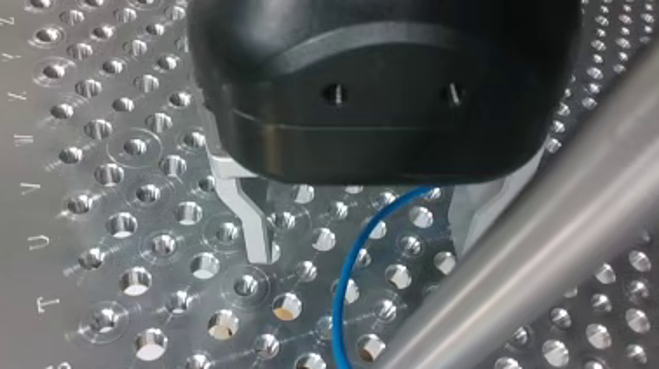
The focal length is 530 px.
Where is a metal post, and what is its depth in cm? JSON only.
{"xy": [611, 185], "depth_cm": 4.8}
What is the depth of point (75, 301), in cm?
14.8
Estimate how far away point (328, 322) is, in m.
0.161
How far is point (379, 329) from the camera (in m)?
0.165
